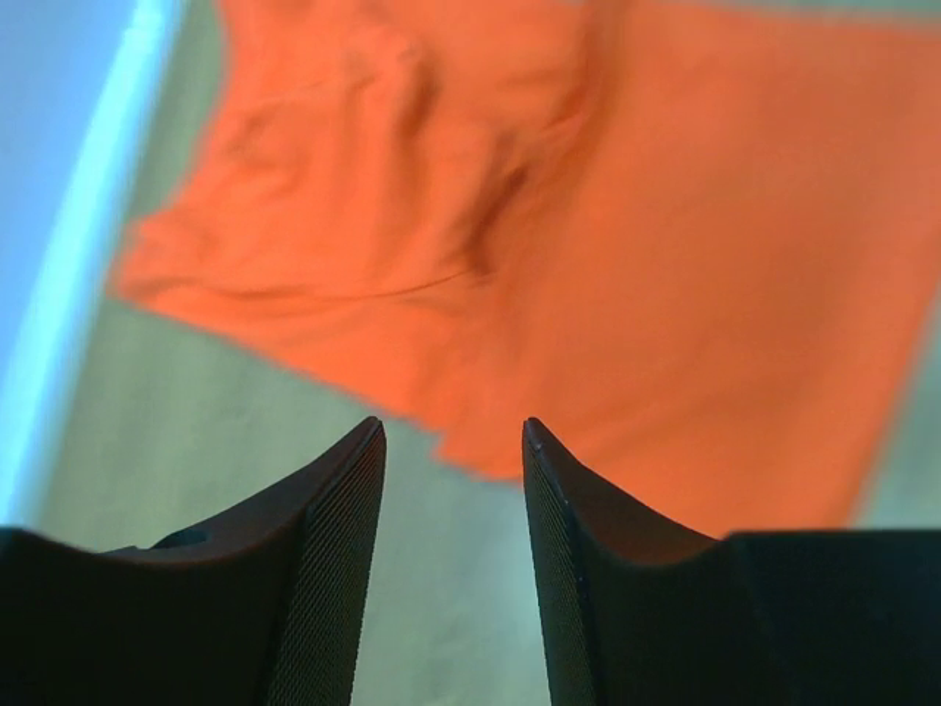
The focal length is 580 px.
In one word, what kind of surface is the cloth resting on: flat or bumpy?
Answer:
Flat
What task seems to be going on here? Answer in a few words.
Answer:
Handling or folding a garment
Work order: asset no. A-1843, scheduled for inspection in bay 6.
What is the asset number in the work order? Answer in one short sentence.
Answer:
The asset number is A-1843.
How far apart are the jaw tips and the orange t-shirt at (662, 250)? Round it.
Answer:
approximately 17 centimetres
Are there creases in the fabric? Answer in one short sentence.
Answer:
Yes, the fabric has creases in it.
